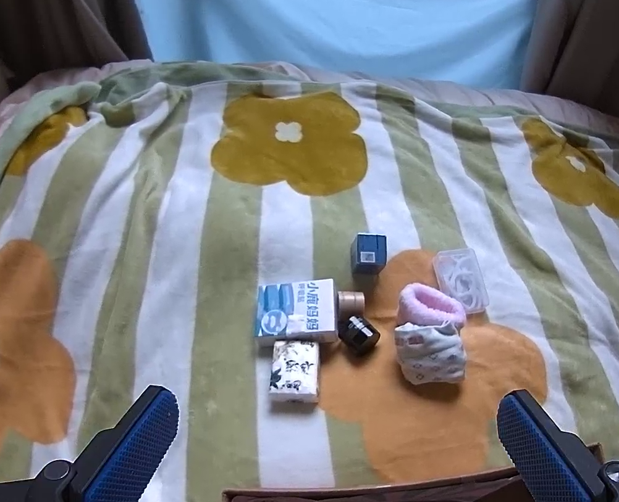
How far does the camera sit from point <540, 155>?
[A] 0.18 m
[B] 1.14 m
[C] 0.62 m
[D] 0.33 m

[C]

Camera distance of point <167, 59>?
[A] 0.94 m
[B] 0.64 m

[A]

If I'm looking through this camera, how far away is point <466, 370>?
[A] 0.37 m
[B] 0.82 m
[C] 0.55 m

[A]

What's the z-distance of point <151, 488> from the camera?
[A] 0.18 m
[B] 0.06 m
[C] 0.10 m
[D] 0.30 m

[D]

Depth ordering question: point <408, 261> in front of point <494, 433> relative to the camera?
[A] No
[B] Yes

[A]

Please tell me the depth of point <526, 309> as seen from the camera.
[A] 0.42 m
[B] 0.22 m
[C] 0.12 m

[A]

